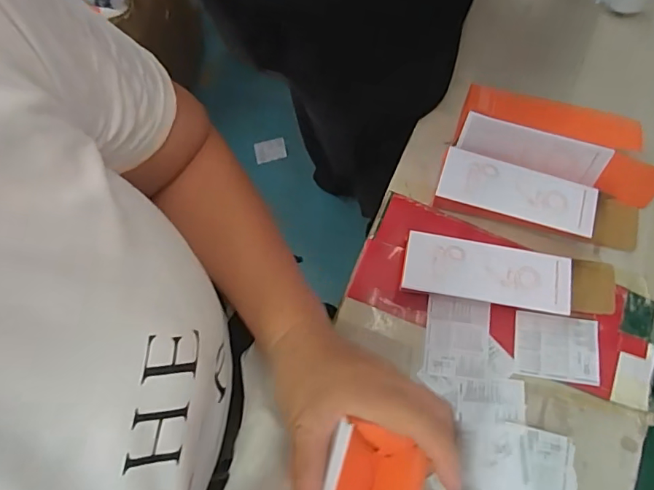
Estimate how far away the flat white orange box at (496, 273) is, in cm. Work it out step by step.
Edge pixels: (403, 260), (614, 295)
Physical size ≈ 23.4 cm
Apparent size = sqrt((614 - 403)^2 + (295 - 260)^2) = 214 px
Focal length ≈ 490 px
Distance = focal length * physical size / apparent size = 490 * 23.4 / 214 = 53.6 cm
